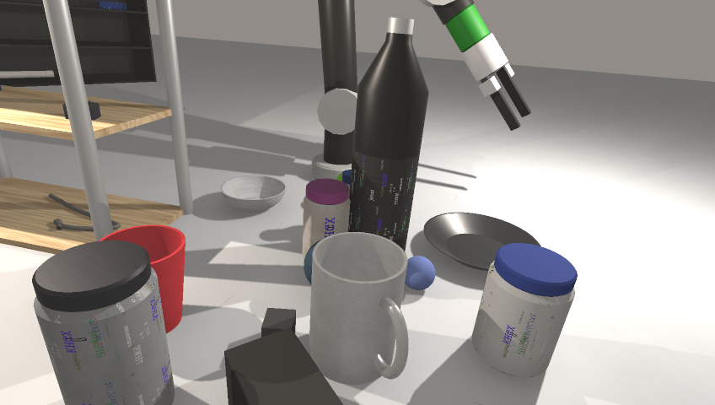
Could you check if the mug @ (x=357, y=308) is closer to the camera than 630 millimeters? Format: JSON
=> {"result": true}
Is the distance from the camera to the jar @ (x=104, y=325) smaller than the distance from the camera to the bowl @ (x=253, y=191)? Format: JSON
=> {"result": true}
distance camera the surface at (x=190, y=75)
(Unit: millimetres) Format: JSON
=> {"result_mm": 1967}
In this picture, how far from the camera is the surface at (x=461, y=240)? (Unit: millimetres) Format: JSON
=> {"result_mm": 625}
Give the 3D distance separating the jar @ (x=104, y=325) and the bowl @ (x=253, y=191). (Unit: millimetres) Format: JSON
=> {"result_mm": 476}
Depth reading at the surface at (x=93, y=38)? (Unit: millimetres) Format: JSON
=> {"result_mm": 1703}
